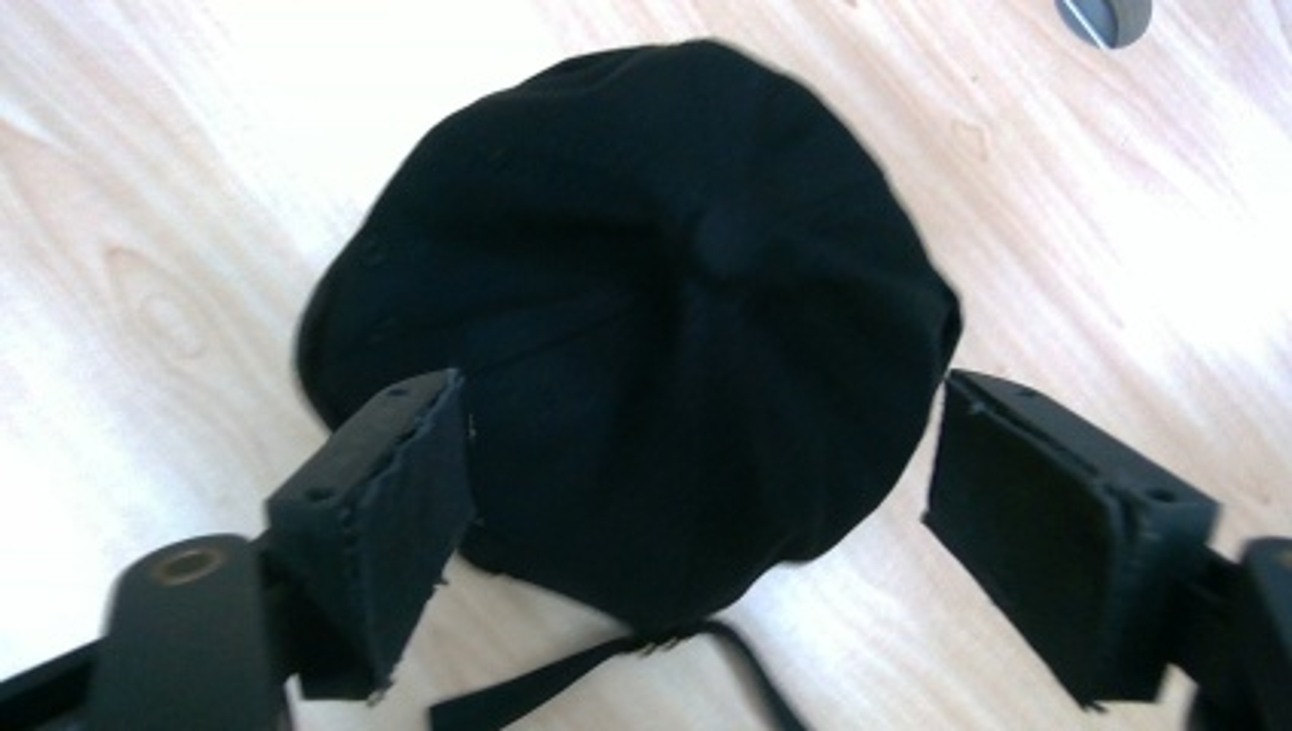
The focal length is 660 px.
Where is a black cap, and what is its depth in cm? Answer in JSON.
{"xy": [635, 248], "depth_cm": 14.5}
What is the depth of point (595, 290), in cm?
15.4
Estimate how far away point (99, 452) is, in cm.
21.1
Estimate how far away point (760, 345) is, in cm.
15.1
